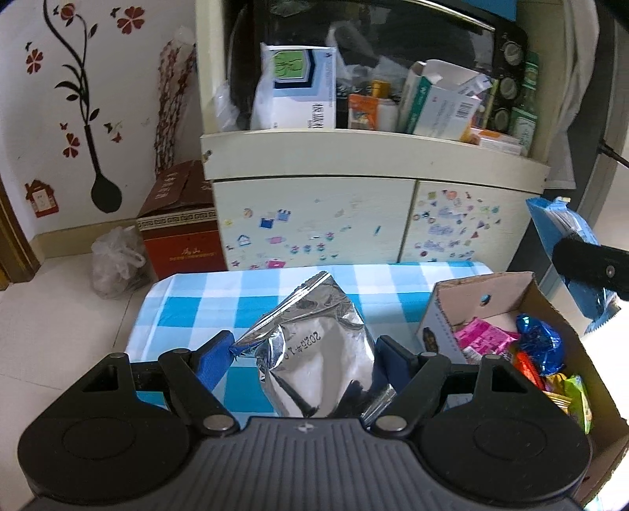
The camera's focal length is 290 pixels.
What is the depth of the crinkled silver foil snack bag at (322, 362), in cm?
13.7
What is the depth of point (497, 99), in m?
0.346
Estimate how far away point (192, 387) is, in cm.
7.5
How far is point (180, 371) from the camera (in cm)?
8.2
